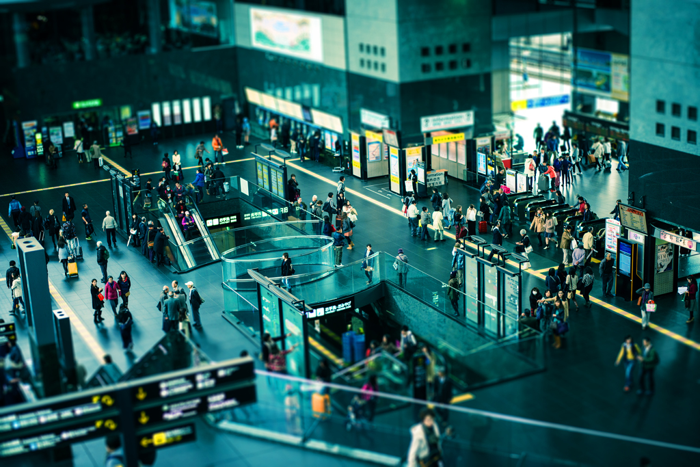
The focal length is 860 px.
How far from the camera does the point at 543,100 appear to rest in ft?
161

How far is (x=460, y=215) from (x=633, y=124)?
8.26 m

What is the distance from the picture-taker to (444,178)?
1481 inches

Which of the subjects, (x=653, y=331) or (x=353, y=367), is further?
(x=653, y=331)

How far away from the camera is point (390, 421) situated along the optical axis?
1731cm

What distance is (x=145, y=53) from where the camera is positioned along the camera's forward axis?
174 feet

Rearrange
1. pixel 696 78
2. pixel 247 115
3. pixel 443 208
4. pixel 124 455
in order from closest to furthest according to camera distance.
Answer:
pixel 124 455 < pixel 696 78 < pixel 443 208 < pixel 247 115

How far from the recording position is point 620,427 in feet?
61.6

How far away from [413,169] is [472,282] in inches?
477

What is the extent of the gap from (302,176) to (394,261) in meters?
14.8

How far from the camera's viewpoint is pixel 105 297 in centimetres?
2623

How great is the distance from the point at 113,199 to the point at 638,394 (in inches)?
911

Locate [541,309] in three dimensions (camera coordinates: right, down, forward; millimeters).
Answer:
(5303, 2098, 23922)

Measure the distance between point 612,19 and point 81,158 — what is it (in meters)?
30.1

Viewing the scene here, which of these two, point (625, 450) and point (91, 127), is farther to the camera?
point (91, 127)

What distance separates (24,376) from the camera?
58.4 feet

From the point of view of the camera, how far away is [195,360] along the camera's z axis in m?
17.6

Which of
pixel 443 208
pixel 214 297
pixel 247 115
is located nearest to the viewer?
pixel 214 297

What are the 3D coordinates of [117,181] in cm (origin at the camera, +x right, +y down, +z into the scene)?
(-929, -207, 3453)

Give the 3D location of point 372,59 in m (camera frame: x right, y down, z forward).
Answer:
(1.15, -9.02, 44.75)

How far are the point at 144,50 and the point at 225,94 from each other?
5.79m

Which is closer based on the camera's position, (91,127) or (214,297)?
(214,297)

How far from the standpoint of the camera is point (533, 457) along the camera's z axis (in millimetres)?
16266
